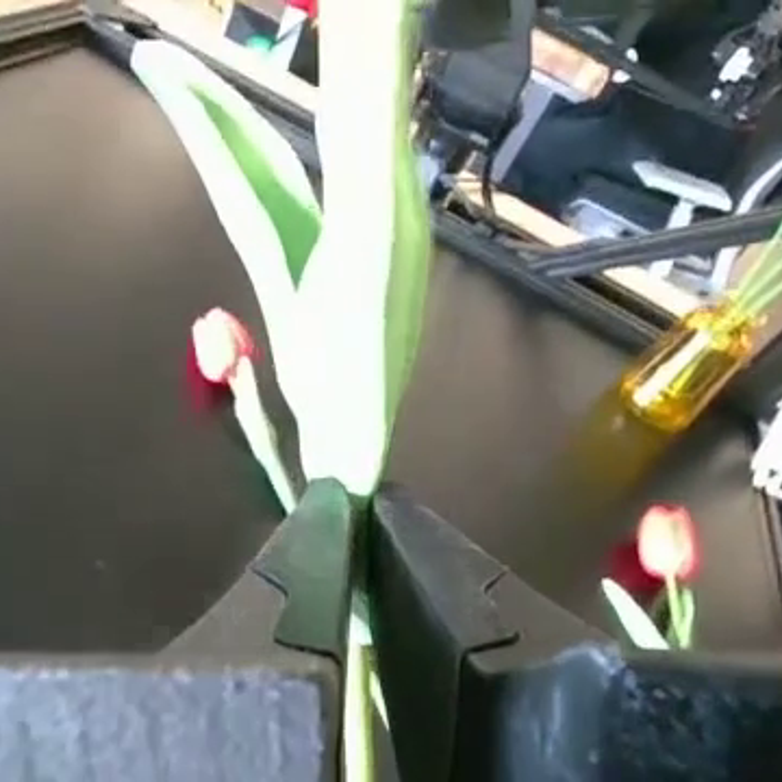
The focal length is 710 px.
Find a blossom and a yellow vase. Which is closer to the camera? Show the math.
Blossom: pixel (665, 528), depth ~ 43.9 cm
Yellow vase: pixel (698, 355), depth ~ 53.3 cm
Comparison: 43.9 < 53.3
Answer: blossom
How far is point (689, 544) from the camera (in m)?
0.436
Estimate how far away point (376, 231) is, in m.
0.100
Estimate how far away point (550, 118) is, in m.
1.848
